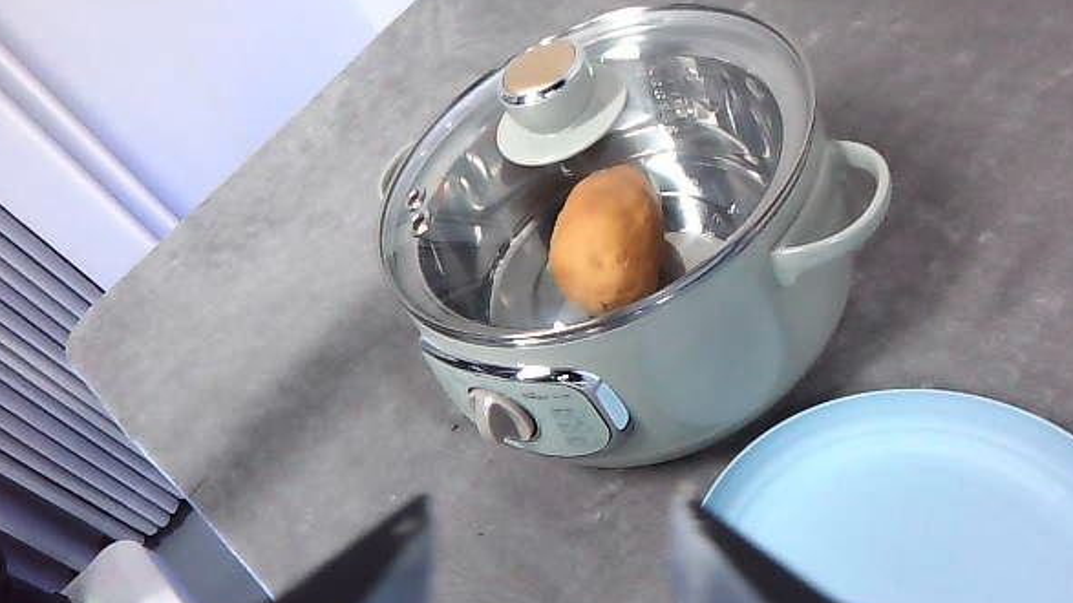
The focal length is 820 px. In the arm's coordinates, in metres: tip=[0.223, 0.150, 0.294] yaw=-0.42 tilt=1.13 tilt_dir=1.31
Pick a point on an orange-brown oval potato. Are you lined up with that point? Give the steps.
Orange-brown oval potato: pixel (605, 251)
Going straight down, the gripper lands: below the image
Offset right in the image ≈ -0.028 m
Offset up in the image ≈ 0.264 m
Image right, in the arm's axes = (cos(yaw), sin(yaw)) = (cos(-0.42), sin(-0.42)) = (0.913, -0.408)
Image up, in the arm's axes = (-sin(yaw), cos(yaw)) = (0.408, 0.913)
Move = offset right · image right + offset up · image up = -0.028 · (0.913, -0.408) + 0.264 · (0.408, 0.913) = (0.082, 0.252) m
Target = tip + move = (0.223, 0.150) + (0.082, 0.252) = (0.305, 0.402) m
Length of the move = √(0.082² + 0.252²) = 0.265 m
Lined up (within 0.02 m)? 0.265 ≥ 0.02, so no
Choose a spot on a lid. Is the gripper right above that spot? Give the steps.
Lid: pixel (688, 94)
Going straight down, the gripper lands: below the image
Offset right in the image ≈ 0.030 m
Offset up in the image ≈ 0.359 m
Image right, in the arm's axes = (cos(yaw), sin(yaw)) = (cos(-0.42), sin(-0.42)) = (0.913, -0.408)
Image up, in the arm's axes = (-sin(yaw), cos(yaw)) = (0.408, 0.913)
Move = offset right · image right + offset up · image up = 0.030 · (0.913, -0.408) + 0.359 · (0.408, 0.913) = (0.174, 0.316) m
Target = tip + move = (0.223, 0.150) + (0.174, 0.316) = (0.397, 0.466) m
Length of the move = √(0.174² + 0.316²) = 0.361 m
Lined up (within 0.02 m)? 0.361 ≥ 0.02, so no
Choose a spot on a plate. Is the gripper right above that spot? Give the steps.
Plate: pixel (944, 514)
Going straight down, the gripper lands: below the image
Offset right in the image ≈ 0.102 m
Offset up in the image ≈ 0.132 m
Image right, in the arm's axes = (cos(yaw), sin(yaw)) = (cos(-0.42), sin(-0.42)) = (0.913, -0.408)
Image up, in the arm's axes = (-sin(yaw), cos(yaw)) = (0.408, 0.913)
Move = offset right · image right + offset up · image up = 0.102 · (0.913, -0.408) + 0.132 · (0.408, 0.913) = (0.147, 0.079) m
Target = tip + move = (0.223, 0.150) + (0.147, 0.079) = (0.370, 0.229) m
Length of the move = √(0.147² + 0.079²) = 0.167 m
Lined up (within 0.02 m)? 0.167 ≥ 0.02, so no
